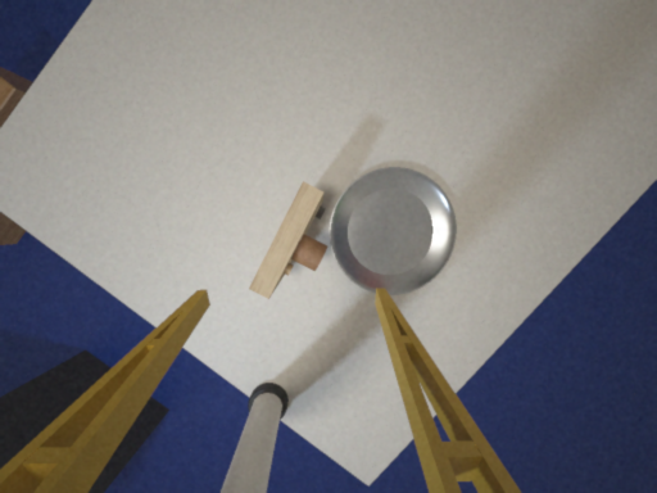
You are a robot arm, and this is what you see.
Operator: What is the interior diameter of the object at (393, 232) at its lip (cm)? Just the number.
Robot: 27
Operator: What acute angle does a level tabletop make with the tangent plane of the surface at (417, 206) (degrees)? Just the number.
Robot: 1
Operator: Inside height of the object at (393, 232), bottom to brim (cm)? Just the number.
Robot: 2
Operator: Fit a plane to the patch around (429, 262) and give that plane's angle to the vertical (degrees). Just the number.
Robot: 68
